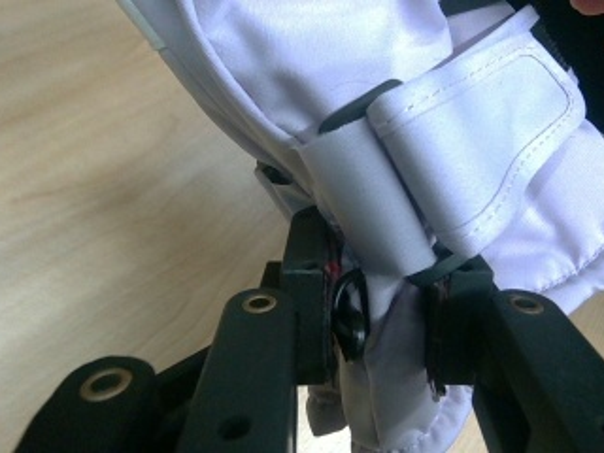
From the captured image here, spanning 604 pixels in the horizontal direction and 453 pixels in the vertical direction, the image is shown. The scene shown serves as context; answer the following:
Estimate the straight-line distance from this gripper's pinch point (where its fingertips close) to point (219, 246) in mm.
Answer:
139

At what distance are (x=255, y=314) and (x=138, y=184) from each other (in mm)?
192

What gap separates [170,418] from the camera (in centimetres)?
6.5

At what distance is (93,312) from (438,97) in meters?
0.197

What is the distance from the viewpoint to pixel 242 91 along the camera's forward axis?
75mm

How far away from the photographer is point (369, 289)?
0.271 ft

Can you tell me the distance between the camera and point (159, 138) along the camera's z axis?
0.252m

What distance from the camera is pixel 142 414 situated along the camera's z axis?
0.188 ft

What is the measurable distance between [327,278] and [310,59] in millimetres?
41

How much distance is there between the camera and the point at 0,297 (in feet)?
0.653

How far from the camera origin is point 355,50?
7.6 cm

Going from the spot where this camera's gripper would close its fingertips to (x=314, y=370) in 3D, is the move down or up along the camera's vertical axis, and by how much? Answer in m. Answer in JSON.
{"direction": "down", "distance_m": 0.020}

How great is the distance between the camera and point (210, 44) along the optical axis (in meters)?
0.072

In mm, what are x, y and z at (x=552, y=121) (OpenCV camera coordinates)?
(49, -21, 77)

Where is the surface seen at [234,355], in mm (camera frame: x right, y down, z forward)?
(-10, 19, 61)

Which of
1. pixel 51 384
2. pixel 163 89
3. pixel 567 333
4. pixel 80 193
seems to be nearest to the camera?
pixel 567 333

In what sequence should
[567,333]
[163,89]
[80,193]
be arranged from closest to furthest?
[567,333] → [80,193] → [163,89]

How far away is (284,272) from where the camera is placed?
7.8cm

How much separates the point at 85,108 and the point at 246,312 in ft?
0.748

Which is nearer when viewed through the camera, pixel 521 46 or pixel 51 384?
pixel 521 46

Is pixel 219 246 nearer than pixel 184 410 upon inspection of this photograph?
No

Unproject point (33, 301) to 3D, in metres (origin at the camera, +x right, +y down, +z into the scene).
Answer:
(-0.127, 0.035, 0.202)

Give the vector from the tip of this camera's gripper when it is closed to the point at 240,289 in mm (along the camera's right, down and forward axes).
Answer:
(-51, 27, 117)

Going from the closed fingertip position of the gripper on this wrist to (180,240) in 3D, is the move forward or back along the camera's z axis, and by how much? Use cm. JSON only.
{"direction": "forward", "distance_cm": 11.9}

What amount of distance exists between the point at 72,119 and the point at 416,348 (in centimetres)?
23.8

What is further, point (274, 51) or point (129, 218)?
point (129, 218)
